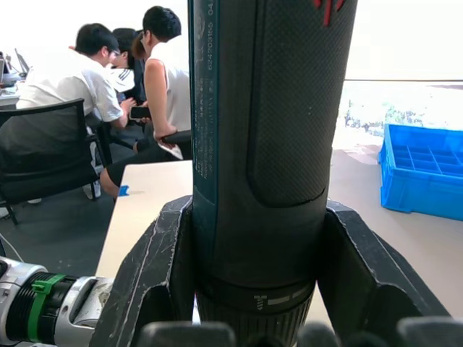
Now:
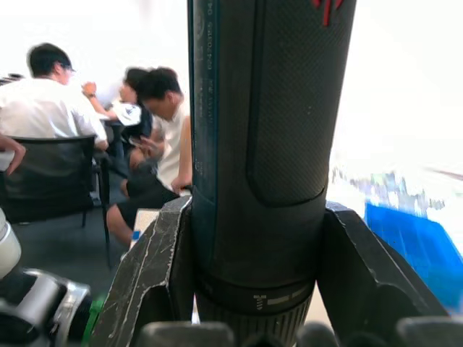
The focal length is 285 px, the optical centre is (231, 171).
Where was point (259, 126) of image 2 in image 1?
on the gripper
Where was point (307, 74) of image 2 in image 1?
on the gripper
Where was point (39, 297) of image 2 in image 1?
out of view
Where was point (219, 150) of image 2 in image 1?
on the gripper
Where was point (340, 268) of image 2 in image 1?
on the gripper
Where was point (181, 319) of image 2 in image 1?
on the gripper
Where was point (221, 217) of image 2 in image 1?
on the gripper
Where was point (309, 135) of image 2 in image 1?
on the gripper
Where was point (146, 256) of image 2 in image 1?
on the gripper
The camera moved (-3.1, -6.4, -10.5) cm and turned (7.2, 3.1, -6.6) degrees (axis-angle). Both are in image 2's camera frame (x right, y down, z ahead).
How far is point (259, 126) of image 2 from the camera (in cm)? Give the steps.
Same point in image 1: it moves with the camera, so can't triangulate
Estimated depth ≈ 5.7 cm
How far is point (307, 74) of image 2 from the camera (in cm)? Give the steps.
Same point in image 1: it moves with the camera, so can't triangulate
Estimated depth ≈ 5.5 cm
